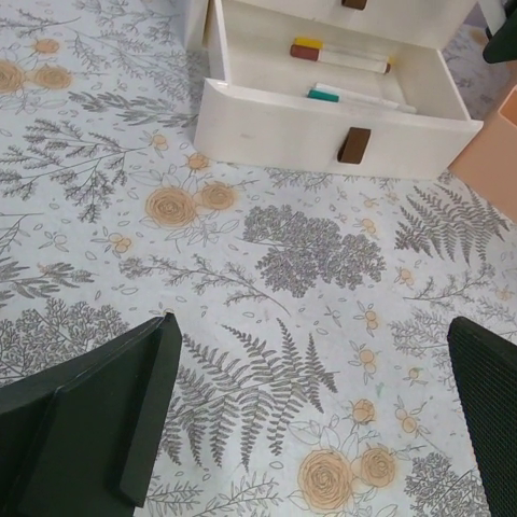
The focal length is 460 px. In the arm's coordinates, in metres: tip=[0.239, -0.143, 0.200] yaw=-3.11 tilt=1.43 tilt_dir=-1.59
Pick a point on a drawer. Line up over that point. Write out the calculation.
Drawer: at (270, 128)
Spot straight below the gripper: (214, 434)
Gap right in the picture ≈ 0.010 m
Gap up in the picture ≈ 0.237 m
Picture right, in the arm's axes = (cos(yaw), sin(yaw)) = (cos(-3.11), sin(-3.11)) = (-1.000, -0.032)
Picture up, in the arm's axes = (-sin(yaw), cos(yaw)) = (0.032, -1.000)
Move = gap right × picture right + gap up × picture up = 0.010 × (-1.000, -0.032) + 0.237 × (0.032, -1.000) = (-0.002, -0.237) m
Target = tip + move = (0.239, -0.143) + (-0.002, -0.237) = (0.237, -0.380) m
Length of the move = √((-0.002)² + (-0.237)²) = 0.237 m
Lined up before the move (within 0.02 m)? 0.237 ≥ 0.02, so no
